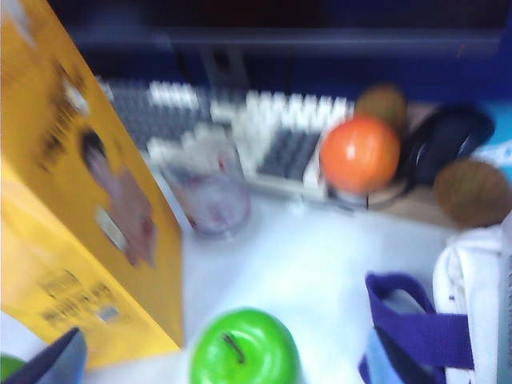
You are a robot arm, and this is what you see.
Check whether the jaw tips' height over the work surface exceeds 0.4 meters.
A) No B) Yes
A
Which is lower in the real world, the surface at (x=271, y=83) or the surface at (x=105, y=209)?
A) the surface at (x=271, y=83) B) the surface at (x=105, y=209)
A
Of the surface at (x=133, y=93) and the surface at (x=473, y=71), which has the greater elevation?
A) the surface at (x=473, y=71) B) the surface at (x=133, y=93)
A
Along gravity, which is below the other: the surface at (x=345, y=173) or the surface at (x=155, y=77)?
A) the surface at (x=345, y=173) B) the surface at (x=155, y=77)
B
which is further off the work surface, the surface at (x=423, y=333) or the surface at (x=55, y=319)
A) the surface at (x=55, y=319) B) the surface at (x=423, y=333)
A
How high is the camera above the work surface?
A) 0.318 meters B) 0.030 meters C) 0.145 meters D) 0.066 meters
A
